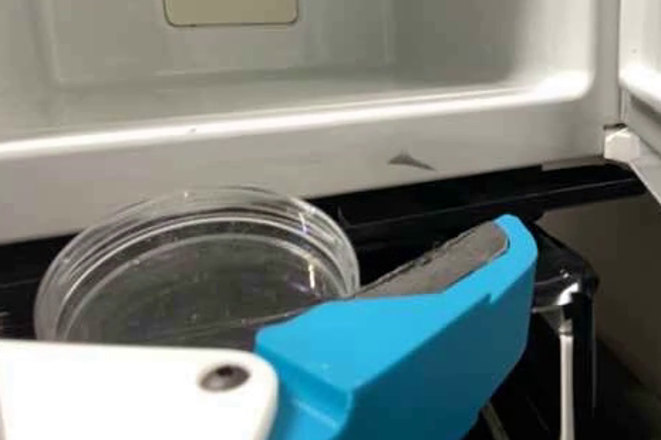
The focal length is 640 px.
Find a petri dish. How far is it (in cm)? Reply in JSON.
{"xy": [191, 267], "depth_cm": 22.5}
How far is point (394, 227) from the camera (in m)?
0.274
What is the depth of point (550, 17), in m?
0.335
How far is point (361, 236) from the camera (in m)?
0.267
